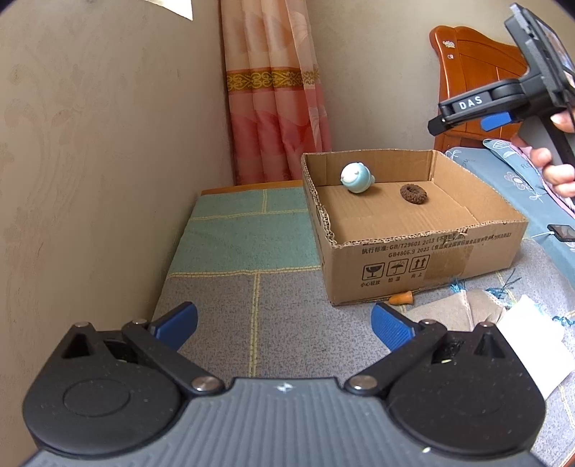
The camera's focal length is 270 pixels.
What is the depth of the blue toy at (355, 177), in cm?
41.3
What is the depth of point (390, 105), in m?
1.09
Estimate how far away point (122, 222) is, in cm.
23.7
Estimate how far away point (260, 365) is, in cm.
21.2
